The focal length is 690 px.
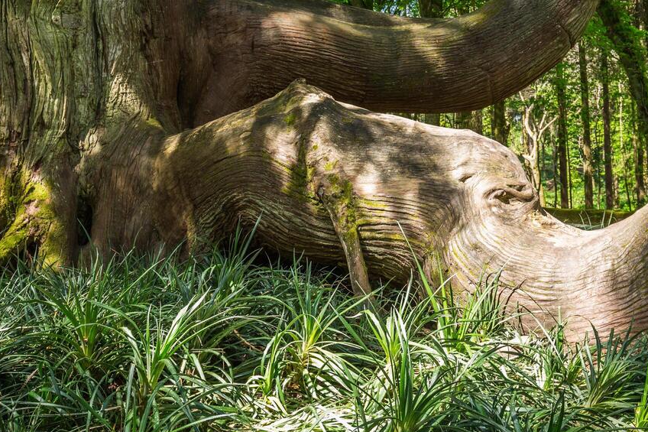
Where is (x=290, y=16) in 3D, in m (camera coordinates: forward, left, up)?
(5.34, 0.26, 1.56)

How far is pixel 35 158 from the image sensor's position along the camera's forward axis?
464 cm

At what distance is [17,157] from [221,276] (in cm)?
219

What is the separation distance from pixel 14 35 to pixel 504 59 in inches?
141

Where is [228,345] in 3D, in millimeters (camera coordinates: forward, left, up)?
(2966, 401, -545)

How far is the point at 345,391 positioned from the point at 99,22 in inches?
127

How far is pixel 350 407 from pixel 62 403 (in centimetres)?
106

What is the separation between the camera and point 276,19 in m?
5.31

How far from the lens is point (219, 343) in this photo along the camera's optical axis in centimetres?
302

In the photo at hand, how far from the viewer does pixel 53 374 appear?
2540 millimetres

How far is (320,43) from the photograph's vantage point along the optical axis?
17.3 feet

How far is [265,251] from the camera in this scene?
14.2 feet

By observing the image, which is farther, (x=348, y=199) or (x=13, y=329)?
(x=348, y=199)

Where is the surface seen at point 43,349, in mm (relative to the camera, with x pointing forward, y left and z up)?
(2837, 1126, -535)

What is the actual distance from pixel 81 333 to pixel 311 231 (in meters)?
1.44

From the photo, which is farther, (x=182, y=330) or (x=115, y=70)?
(x=115, y=70)

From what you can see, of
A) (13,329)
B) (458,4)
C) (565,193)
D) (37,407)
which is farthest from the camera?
(565,193)

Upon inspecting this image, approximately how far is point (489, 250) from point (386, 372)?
992 mm

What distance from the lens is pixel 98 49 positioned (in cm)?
471

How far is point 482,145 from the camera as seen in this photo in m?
3.65

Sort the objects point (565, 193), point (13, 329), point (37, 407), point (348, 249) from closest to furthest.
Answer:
1. point (37, 407)
2. point (13, 329)
3. point (348, 249)
4. point (565, 193)

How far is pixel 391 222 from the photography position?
353cm

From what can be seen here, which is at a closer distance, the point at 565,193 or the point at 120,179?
the point at 120,179
